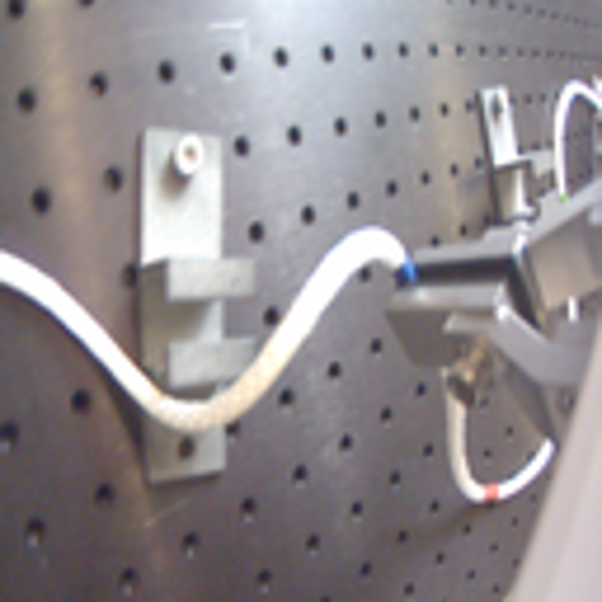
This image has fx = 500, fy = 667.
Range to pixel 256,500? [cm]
17.6 centimeters
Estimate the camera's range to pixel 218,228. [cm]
16.4 centimeters
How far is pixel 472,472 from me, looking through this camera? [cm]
25.4 centimeters
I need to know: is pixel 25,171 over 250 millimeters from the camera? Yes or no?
No
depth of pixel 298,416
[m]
0.187 meters
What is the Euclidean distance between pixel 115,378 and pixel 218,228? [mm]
51 millimeters
